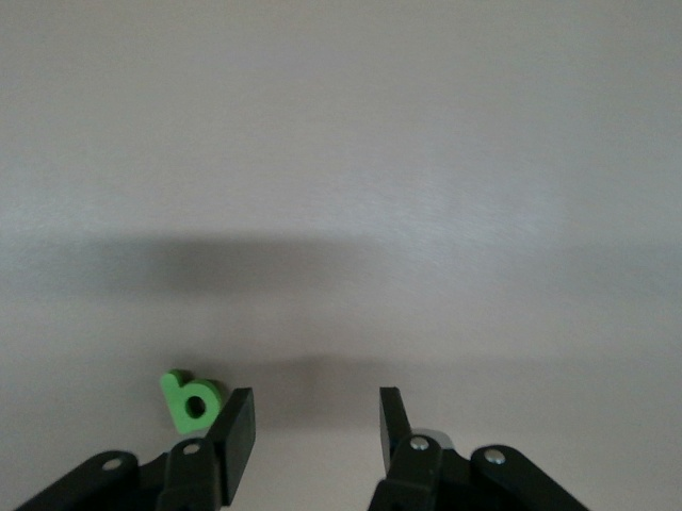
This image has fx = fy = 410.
Q: How much distance separates the camera from the point at 214,81 (inches)?
A: Roughly 8.3in
Q: How far does the camera sit from the point at 569,168 (inches)?
A: Roughly 8.7in
Q: Would you say the point at 458,265 lies more than 10in from where the camera is? Reply YES or NO.
A: NO
Q: What's the 3D distance the point at 475,272 to the point at 214,81 (inches)?
A: Roughly 6.7in
Q: what is distance of the point at 536,20 to the camera
In inches, please.
A: Roughly 8.5in
Q: Tell me how far into the scene the point at 617,120 sits, measured from the camera. In inches, please.
A: Roughly 8.7in
Q: What is the distance between the camera and the point at 475,272 (inches)?
A: Roughly 8.7in
